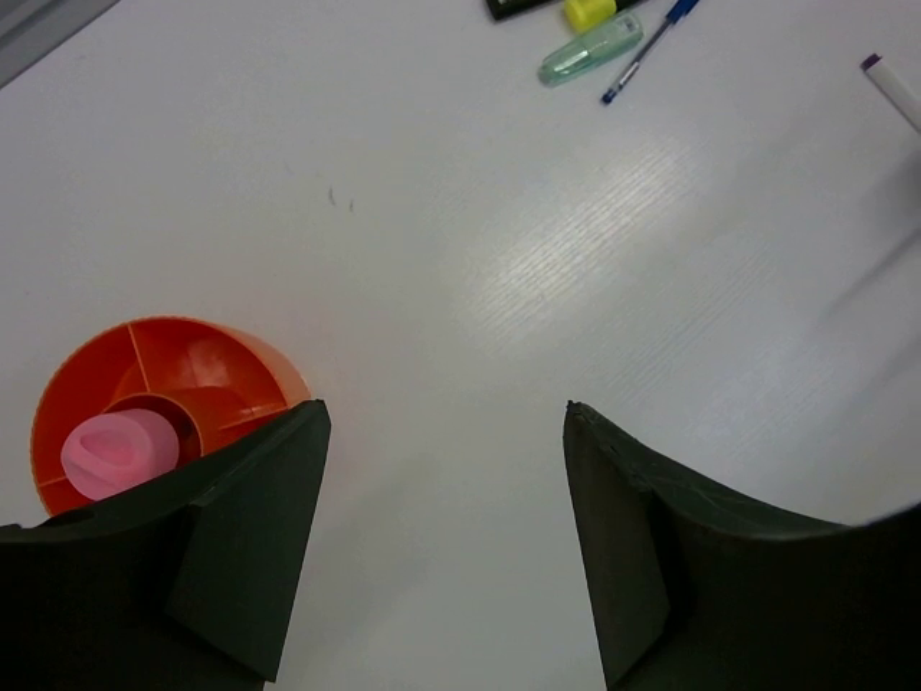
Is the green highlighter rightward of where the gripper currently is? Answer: yes
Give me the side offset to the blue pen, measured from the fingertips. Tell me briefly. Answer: For the blue pen: 0.126 m right.
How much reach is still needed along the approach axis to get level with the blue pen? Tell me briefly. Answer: Approximately 0.350 m.
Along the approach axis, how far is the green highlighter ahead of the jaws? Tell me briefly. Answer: Around 0.377 m forward.
